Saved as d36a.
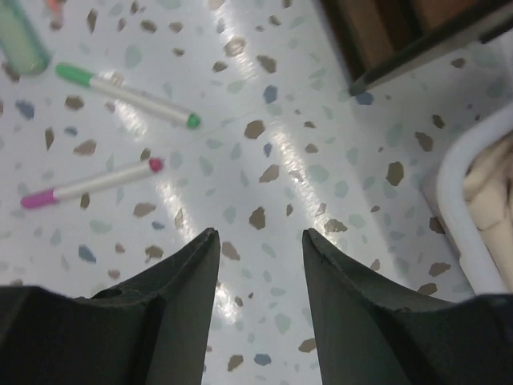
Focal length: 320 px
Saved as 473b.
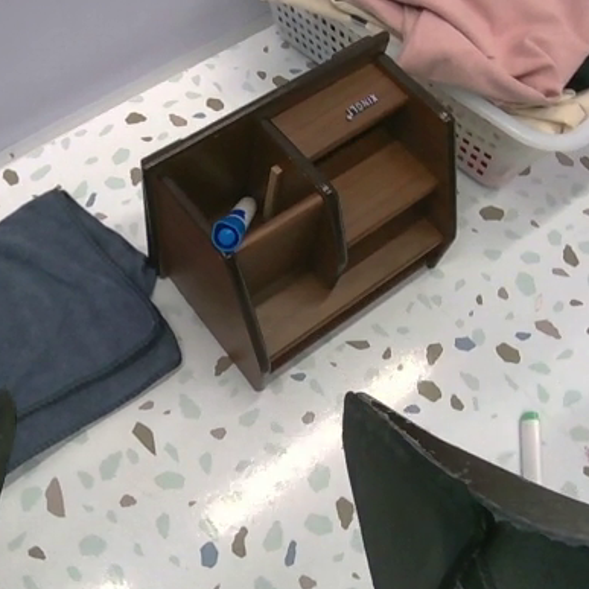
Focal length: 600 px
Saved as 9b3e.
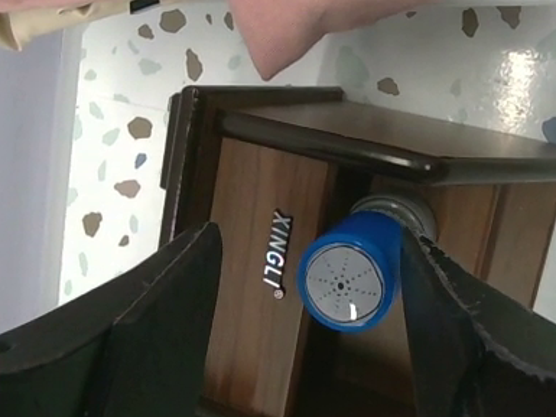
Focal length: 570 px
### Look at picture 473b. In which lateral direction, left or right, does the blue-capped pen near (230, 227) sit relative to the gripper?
right

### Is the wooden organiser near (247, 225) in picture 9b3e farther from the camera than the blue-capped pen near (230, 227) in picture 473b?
No

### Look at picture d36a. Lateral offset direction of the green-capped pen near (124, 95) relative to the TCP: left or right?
left

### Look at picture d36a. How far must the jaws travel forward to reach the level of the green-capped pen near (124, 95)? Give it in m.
0.155

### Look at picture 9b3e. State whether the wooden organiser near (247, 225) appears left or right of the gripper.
left

